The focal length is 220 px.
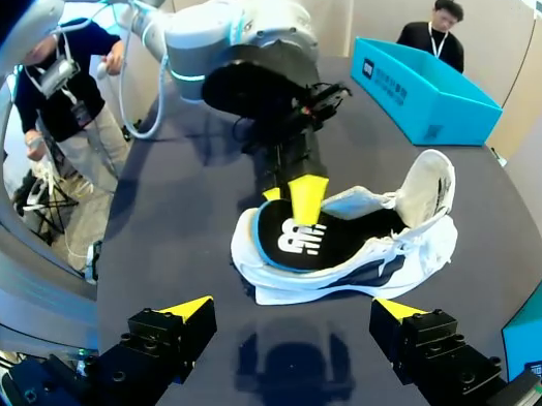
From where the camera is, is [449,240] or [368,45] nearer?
[449,240]

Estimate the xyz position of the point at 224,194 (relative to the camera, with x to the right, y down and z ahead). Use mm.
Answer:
(-73, -14, 342)

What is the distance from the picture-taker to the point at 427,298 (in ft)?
0.71

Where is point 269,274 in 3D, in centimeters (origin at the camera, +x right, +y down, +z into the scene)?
(-0.2, 6.0, 17.7)

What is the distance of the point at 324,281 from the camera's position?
18.1cm

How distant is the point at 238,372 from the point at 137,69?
2.11 metres

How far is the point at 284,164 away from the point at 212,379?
0.839ft

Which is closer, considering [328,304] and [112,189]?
[328,304]

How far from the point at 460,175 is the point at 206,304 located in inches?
19.85

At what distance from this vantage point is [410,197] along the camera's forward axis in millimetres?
175

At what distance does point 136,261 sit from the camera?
0.29 meters

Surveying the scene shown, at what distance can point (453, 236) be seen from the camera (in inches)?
8.33

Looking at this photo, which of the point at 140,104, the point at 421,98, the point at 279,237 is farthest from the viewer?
the point at 140,104

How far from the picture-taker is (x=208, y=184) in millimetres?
359

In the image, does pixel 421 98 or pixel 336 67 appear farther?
pixel 336 67

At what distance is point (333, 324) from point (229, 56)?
0.953 ft

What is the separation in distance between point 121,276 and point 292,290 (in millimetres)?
272

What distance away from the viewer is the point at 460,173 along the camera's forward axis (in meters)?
0.33

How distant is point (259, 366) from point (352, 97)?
1.967 feet

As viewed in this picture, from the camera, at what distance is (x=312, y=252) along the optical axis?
17.4 cm

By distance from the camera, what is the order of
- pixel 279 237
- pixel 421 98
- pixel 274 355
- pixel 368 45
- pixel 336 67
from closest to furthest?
1. pixel 279 237
2. pixel 274 355
3. pixel 421 98
4. pixel 368 45
5. pixel 336 67

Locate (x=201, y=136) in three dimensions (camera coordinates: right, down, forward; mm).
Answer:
(-152, -144, 441)

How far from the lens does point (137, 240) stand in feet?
1.02
